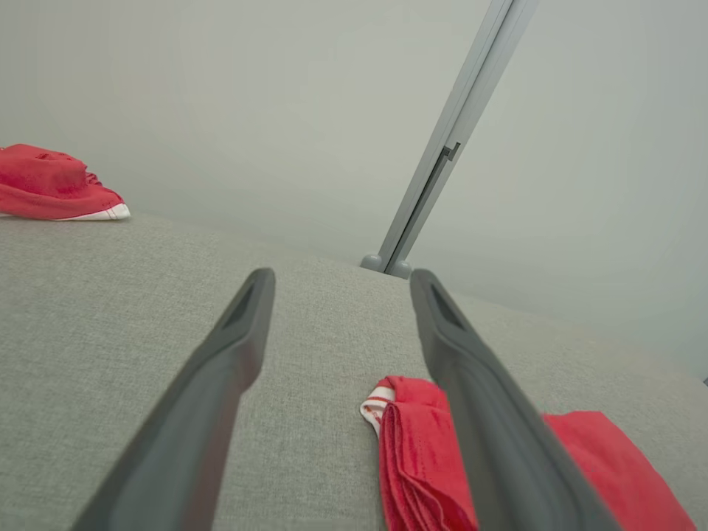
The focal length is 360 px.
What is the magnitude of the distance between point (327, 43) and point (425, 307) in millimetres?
577

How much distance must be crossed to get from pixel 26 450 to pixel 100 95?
0.59 metres

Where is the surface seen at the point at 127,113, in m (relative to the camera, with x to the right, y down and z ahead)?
(-0.372, -0.249, 0.582)

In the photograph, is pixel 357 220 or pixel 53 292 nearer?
pixel 53 292

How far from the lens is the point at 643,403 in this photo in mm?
395

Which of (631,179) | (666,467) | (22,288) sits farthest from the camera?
(631,179)

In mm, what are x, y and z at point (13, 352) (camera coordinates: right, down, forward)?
(-205, 52, 212)

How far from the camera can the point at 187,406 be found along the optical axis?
64 millimetres

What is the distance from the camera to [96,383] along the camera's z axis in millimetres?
213

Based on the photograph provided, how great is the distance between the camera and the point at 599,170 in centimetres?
67.5

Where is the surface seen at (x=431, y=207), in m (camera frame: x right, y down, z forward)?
(0.152, -0.112, 0.707)

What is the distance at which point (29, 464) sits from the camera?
170 mm

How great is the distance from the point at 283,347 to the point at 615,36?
0.70 m

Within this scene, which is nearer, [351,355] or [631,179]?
[351,355]

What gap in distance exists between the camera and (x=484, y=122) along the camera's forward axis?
0.62 meters

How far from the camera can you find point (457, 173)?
672mm

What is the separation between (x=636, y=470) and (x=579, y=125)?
1.934 feet

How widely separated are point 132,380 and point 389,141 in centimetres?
53.5

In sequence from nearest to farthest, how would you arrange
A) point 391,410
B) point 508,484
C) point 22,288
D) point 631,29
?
1. point 508,484
2. point 391,410
3. point 22,288
4. point 631,29

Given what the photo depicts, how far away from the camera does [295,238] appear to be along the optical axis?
717 millimetres

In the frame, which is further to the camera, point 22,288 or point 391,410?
point 22,288

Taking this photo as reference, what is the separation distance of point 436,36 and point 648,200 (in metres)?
0.54

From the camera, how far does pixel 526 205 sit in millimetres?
709
